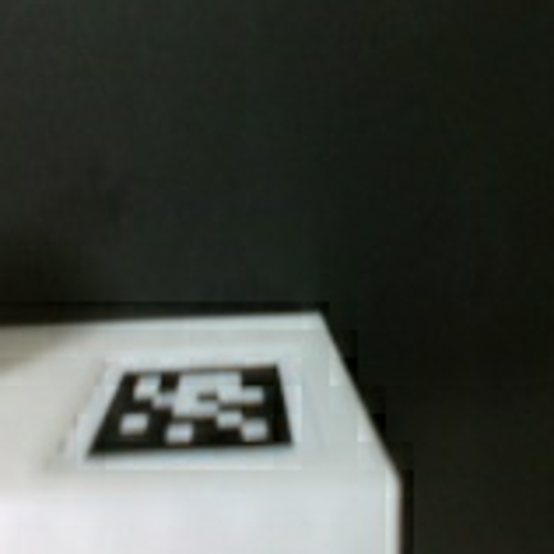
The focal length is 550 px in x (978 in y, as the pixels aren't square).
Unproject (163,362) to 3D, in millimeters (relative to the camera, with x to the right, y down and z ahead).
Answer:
(-16, 7, 75)

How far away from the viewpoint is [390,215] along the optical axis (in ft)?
0.291

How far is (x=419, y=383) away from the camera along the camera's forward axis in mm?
92

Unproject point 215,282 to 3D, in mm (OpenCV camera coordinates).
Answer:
(-10, 0, 88)

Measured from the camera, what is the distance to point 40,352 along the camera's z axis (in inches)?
3.14

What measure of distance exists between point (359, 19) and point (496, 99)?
22 millimetres

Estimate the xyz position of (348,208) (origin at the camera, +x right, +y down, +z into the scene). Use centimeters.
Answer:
(1.1, -0.6, 8.8)

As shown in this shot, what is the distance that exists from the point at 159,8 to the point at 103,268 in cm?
2.4

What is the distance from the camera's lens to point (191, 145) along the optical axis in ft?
0.281

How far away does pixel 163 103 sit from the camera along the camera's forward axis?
8.5cm

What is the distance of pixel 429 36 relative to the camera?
8.6 cm

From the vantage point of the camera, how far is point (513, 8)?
0.284 feet

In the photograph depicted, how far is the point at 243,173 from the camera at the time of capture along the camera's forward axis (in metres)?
0.087

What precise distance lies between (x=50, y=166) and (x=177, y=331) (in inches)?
0.95

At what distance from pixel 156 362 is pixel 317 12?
3.8 cm

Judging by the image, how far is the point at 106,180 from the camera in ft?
0.280

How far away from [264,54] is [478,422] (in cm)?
4.9

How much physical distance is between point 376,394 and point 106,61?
5.2 centimetres
